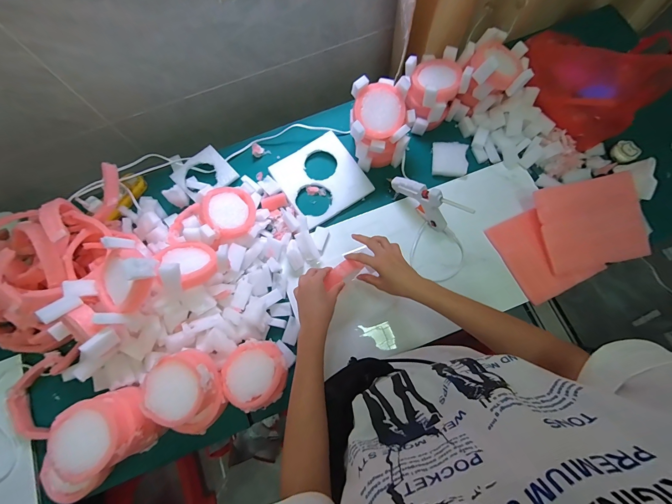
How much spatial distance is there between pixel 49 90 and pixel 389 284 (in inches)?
30.11

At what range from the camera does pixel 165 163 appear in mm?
686

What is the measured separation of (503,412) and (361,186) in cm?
51.2

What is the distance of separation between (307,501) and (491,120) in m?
0.773

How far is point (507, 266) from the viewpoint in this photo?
2.083ft

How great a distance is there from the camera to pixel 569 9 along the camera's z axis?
2.670 ft

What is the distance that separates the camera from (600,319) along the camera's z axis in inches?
51.85

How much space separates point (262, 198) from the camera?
26.15 inches

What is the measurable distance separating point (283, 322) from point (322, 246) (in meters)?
0.174

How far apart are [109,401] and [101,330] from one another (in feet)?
0.350

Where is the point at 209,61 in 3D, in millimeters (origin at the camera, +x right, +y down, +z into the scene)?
(-284, -428, 687)

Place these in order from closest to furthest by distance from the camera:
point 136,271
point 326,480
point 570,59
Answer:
point 326,480 → point 136,271 → point 570,59

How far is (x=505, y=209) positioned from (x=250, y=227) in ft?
1.821

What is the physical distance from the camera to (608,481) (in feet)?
0.611

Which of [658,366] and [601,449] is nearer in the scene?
[601,449]

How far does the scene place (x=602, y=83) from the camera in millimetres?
614

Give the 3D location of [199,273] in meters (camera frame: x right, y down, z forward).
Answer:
(-0.229, 0.036, 0.513)

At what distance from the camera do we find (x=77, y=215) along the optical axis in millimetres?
580

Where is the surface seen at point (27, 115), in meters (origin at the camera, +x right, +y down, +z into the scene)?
(-0.648, -0.287, 0.642)

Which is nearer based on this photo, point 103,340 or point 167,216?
point 103,340

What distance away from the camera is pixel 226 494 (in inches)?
46.98

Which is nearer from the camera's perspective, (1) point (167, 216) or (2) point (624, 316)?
(1) point (167, 216)

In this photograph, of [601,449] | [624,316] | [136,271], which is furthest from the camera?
[624,316]
